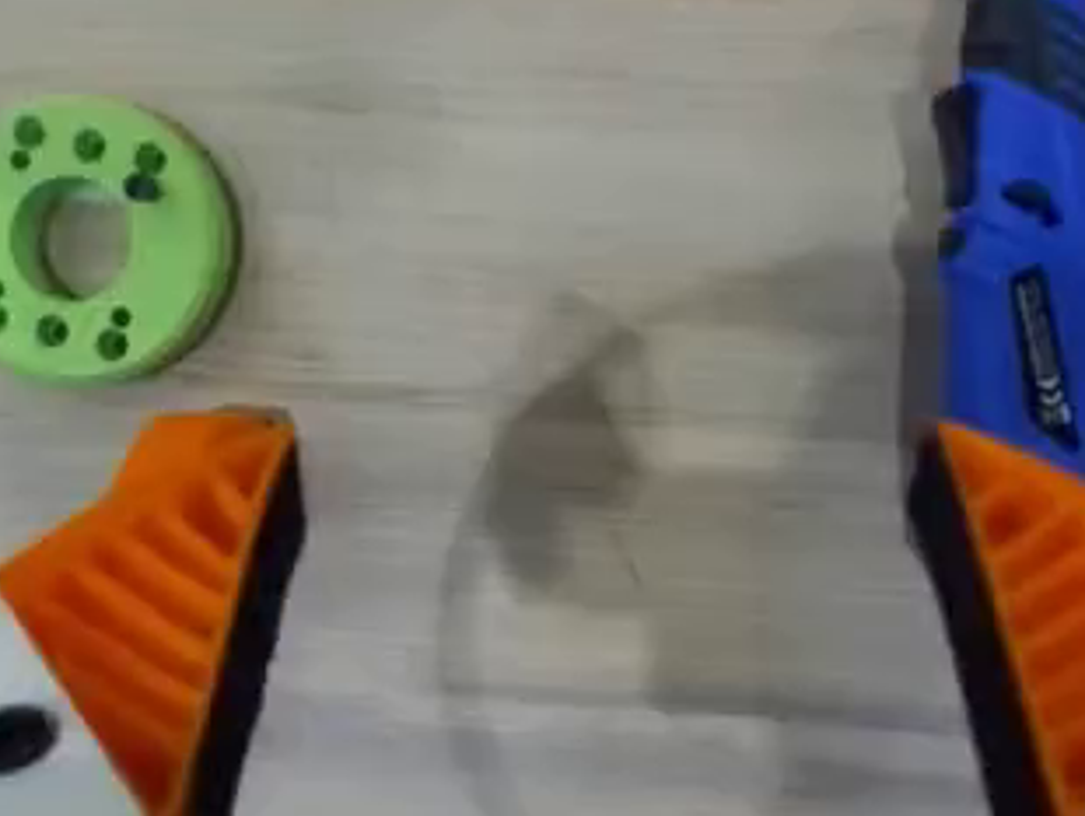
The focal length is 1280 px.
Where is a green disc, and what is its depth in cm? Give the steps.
Pixel: (64, 148)
Edge pixels: (85, 99), (85, 379)
Apparent span = 379 − 99 = 280 px
Actual span ≈ 8.5 cm
Distance from the camera = focal length × actual span / apparent span = 1280 × 8.5 / 280 = 38.9 cm
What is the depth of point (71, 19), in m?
0.407
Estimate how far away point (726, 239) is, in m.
0.397
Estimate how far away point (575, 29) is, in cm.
39.9
